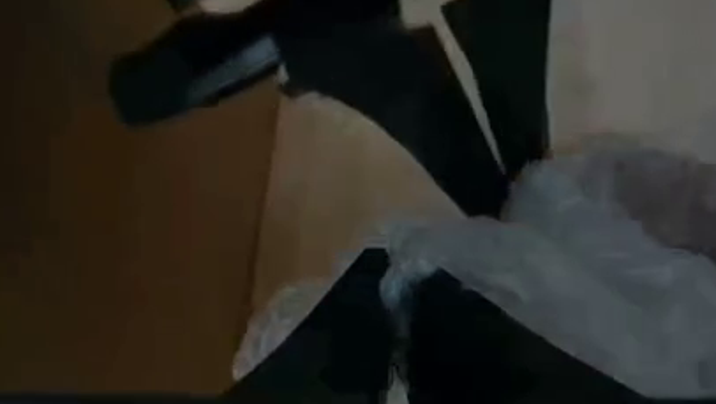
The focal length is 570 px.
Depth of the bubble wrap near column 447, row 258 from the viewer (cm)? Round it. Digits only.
10

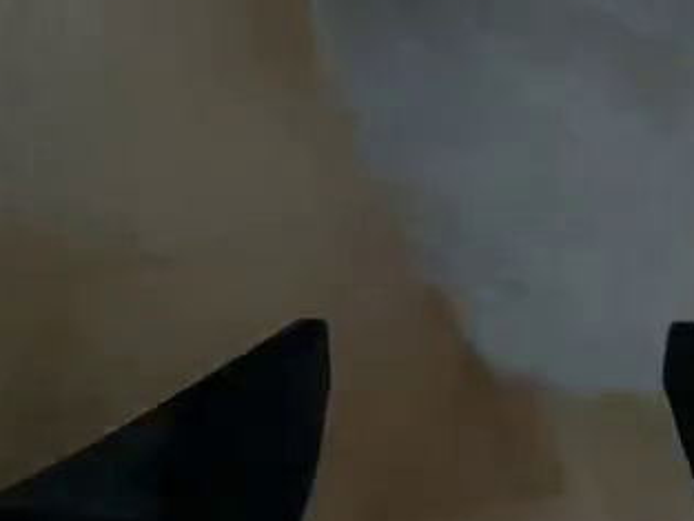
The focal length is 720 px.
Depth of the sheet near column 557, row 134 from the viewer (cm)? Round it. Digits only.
14

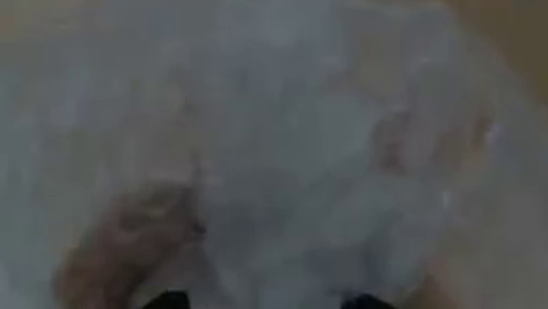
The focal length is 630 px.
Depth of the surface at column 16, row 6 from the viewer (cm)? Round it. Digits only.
21

